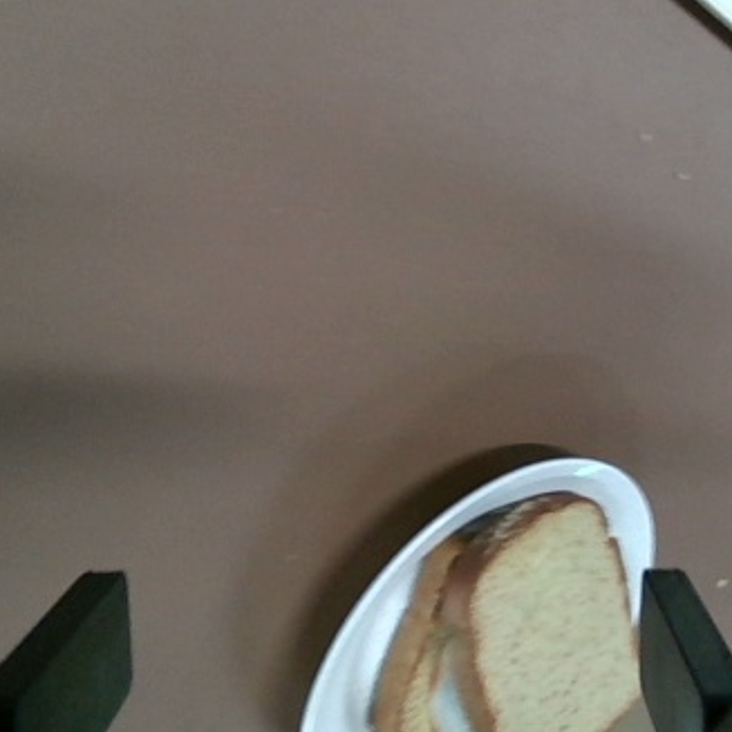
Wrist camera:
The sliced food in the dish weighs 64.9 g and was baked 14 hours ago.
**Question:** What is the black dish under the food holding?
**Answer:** The dish is white, and it holds sliced bread or cake.

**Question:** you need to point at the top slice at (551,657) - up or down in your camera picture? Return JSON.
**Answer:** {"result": "down"}

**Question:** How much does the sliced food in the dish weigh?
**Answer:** The sliced food weighs 64.9 g.

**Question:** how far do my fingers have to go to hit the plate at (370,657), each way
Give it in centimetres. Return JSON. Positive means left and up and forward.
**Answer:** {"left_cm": 2.5, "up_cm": -15.7, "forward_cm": 25.1}

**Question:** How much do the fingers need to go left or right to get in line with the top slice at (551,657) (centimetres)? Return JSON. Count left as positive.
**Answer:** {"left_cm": -6.4}

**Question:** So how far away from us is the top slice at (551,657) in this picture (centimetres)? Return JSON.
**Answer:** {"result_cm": 42.5}

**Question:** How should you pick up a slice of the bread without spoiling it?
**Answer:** Grip it gently by its crust edges, using light force so the soft middle isn't squashed or torn.

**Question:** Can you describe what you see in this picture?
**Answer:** Slices of bread or loaf cake with a browned crust sit in a white dish on a brown surface, with two dark gripper fingers at the lower edges and a few crumbs nearby.

